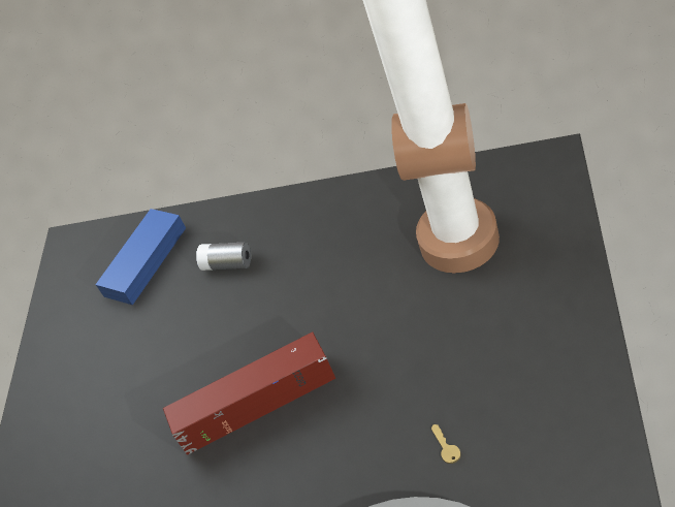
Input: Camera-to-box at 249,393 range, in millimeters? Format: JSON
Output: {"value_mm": 1136}
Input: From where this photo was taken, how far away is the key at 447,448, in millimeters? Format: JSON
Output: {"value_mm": 1082}
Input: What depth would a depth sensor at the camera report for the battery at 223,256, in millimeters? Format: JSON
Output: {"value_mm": 1303}
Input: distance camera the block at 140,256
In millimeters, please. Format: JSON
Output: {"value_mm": 1344}
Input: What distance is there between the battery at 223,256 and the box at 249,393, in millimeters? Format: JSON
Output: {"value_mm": 228}
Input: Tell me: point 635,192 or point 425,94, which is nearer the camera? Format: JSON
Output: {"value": "point 425,94"}
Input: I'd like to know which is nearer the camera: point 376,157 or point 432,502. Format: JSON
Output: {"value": "point 432,502"}
